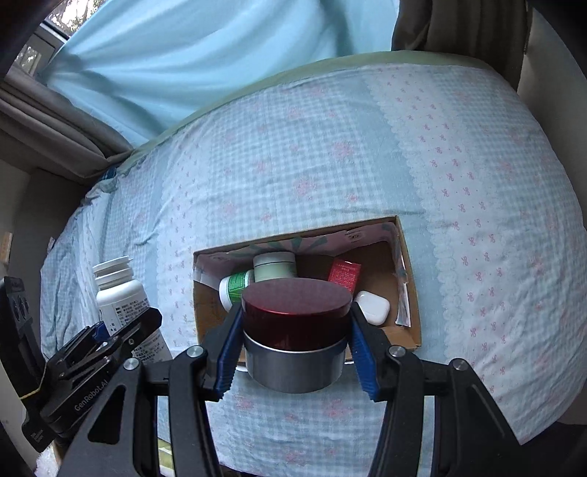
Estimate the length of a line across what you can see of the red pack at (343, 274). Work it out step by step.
True size: about 4.3 cm
Endpoints: (329, 270), (358, 280)
Size in the image = sqrt((358 - 329)^2 + (280 - 270)^2) = 31 px
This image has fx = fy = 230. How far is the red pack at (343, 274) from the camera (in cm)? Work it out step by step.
Depth = focal length * true size / size in the image = 230 * 4.3 / 31 = 31.9 cm
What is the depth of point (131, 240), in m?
0.547
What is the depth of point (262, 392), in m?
0.343
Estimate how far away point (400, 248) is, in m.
0.248
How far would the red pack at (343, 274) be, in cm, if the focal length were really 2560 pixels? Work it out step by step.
Depth = focal length * true size / size in the image = 2560 * 4.3 / 31 = 355.1 cm
